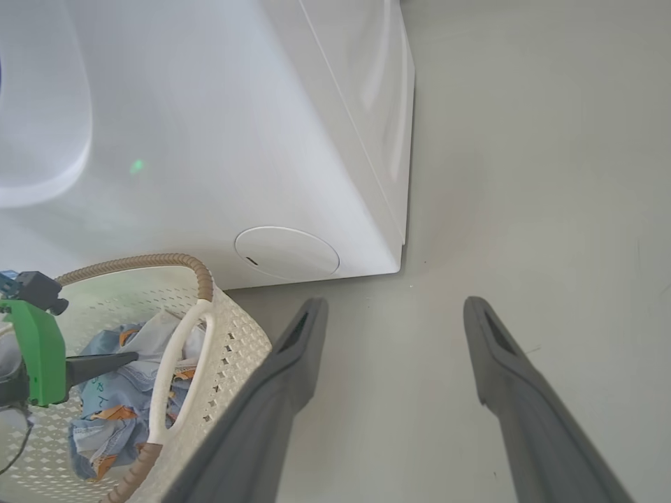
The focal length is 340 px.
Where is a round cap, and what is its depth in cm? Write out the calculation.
Pixel: (286, 252)
Opposite edges: (236, 237), (337, 270)
Span in pixels = √((337 - 236)² + (270 - 237)²) = 106 px
Real span ≈ 11.0 cm
Depth = focal length · real span / span in pixels = 340 · 11.0 / 106 = 35.3 cm
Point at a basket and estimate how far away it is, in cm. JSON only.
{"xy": [237, 341], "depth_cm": 31.7}
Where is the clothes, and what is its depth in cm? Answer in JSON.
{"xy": [111, 405], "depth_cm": 35.5}
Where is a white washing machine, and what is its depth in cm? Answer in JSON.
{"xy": [217, 140], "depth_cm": 23.2}
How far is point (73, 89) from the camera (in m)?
0.213
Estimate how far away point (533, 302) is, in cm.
33.3
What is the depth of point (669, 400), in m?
0.258
